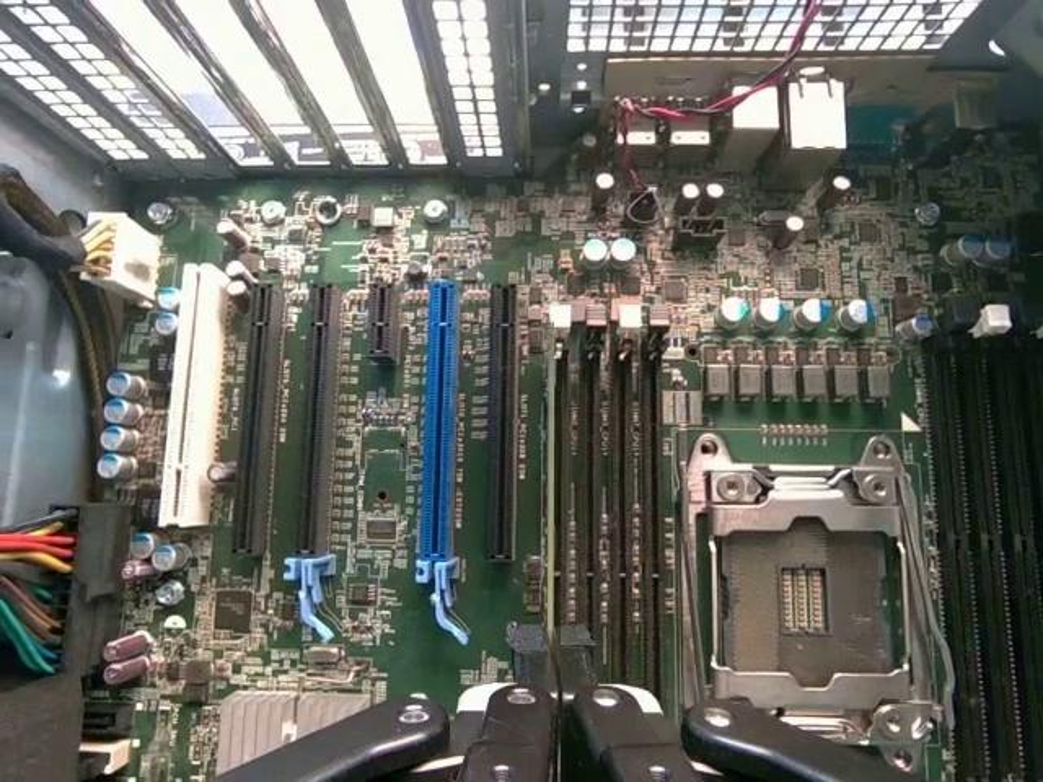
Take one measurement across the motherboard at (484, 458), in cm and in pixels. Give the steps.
True size ≈ 26.9 cm
Edge pixels: (112, 460), (930, 457)
Size in the image = √((930 - 112)² + (460 - 457)²) = 818 px
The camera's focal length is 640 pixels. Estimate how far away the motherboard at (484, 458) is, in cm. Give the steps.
Distance = focal length · true size / size in the image = 640 · 26.9 / 818 = 21.0 cm
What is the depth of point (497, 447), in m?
0.205
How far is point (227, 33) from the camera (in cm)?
16.2
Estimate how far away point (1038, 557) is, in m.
0.200
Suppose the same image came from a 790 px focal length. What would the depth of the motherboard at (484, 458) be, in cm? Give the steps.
Distance = focal length · true size / size in the image = 790 · 26.9 / 818 = 26.0 cm
